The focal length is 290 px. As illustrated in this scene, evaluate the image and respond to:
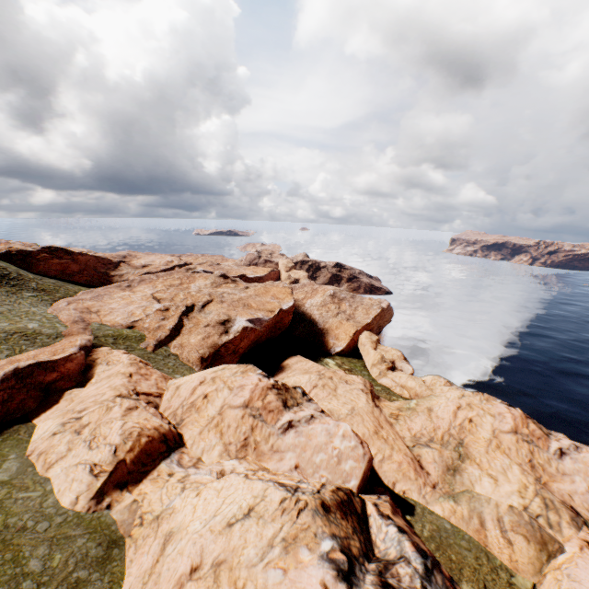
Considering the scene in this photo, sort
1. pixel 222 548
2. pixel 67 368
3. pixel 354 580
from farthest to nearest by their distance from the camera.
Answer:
pixel 67 368 > pixel 222 548 > pixel 354 580

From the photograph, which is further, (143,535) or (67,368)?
(67,368)

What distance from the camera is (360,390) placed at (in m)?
34.2

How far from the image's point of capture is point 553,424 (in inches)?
1665

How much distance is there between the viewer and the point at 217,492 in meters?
14.4

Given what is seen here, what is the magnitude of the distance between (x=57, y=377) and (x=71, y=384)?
4.40 feet

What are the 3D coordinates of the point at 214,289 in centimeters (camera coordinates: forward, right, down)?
(6394, -1728, -110)

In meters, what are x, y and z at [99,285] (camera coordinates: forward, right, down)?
(66.38, -43.87, -1.97)

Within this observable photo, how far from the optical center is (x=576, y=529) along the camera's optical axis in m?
20.2

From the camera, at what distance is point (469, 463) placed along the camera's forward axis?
26.1 meters

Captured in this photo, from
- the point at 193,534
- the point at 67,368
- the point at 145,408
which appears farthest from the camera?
the point at 67,368

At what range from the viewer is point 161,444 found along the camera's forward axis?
1962cm

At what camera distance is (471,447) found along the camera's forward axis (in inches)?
1075

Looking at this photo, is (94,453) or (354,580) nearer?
(354,580)

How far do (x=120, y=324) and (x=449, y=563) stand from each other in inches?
1700

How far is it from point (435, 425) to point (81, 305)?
50.6m

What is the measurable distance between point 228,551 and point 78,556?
790 cm

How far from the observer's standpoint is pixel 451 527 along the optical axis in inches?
815

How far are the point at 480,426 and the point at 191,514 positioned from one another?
2757 centimetres

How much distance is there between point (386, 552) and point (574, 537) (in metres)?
17.3

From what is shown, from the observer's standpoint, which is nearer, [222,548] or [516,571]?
[222,548]

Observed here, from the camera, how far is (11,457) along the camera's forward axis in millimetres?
18250

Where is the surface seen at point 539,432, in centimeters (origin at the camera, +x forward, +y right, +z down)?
(2803, 2334, 1310)
